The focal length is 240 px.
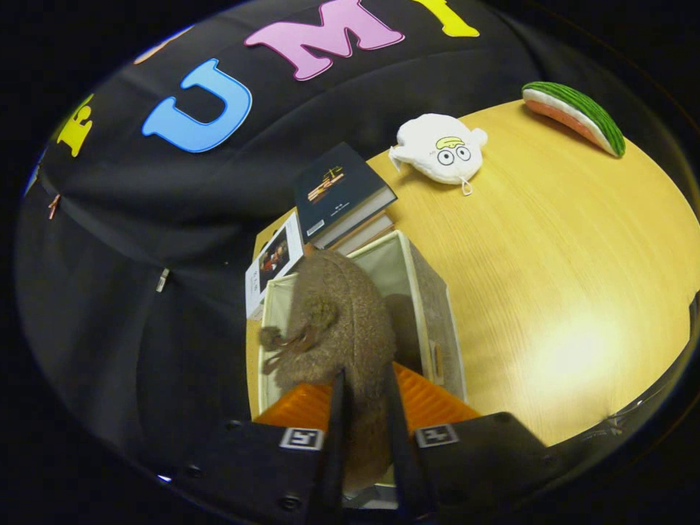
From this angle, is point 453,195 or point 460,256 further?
point 453,195

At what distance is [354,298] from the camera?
0.495ft

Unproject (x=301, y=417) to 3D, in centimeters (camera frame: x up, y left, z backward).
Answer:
(-7.6, 2.2, -8.1)

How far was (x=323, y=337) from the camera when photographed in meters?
0.14

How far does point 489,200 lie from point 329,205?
28.2 cm

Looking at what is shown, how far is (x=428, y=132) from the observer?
0.36 metres

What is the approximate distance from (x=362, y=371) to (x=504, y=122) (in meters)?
0.68

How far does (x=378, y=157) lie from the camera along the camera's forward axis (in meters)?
0.63

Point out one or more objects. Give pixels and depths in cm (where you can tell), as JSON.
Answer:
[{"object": "fuzzy brown shoe", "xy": [340, 321], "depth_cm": 14.2}, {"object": "open storage box", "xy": [428, 306]}, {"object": "bow", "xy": [300, 335]}, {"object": "desk", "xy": [569, 292], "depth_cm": 21.8}, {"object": "white plush toy", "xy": [438, 149], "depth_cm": 35.6}, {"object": "watermelon-slice cushion", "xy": [577, 117]}]

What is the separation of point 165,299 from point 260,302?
23.44 inches

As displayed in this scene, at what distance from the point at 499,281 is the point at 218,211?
86.7 cm

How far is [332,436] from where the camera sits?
0.07m

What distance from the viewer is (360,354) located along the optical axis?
12.7 cm

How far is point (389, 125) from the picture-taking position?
2.002 ft

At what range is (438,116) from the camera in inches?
14.64

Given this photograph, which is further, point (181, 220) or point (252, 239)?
point (252, 239)

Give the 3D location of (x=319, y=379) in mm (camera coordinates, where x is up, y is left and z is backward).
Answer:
(-75, 18, -119)

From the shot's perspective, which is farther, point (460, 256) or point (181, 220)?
point (181, 220)
